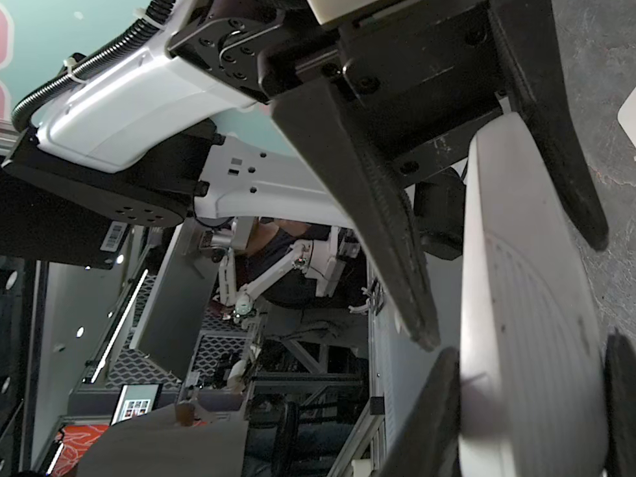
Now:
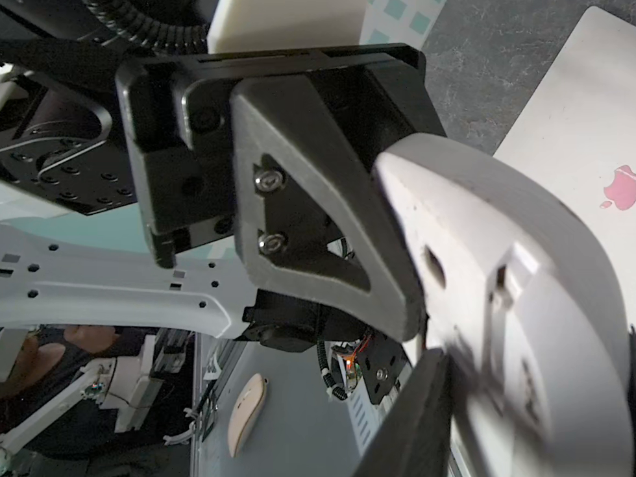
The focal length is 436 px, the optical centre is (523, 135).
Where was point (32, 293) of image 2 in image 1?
[253, 189]
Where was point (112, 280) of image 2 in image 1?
[306, 187]
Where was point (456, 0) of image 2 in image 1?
out of view
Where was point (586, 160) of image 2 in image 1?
out of view
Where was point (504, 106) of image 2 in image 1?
out of view
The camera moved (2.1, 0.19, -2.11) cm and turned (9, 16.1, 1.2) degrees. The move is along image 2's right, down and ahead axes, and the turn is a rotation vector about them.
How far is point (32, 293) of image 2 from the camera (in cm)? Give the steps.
Match in image 1: (253, 189)
Lens distortion: small, but non-square pixels can throw off triangulation
Estimated depth: about 32.9 cm
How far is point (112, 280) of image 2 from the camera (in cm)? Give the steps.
Match in image 1: (306, 187)
Lens distortion: small, but non-square pixels can throw off triangulation
Estimated depth: about 36.0 cm
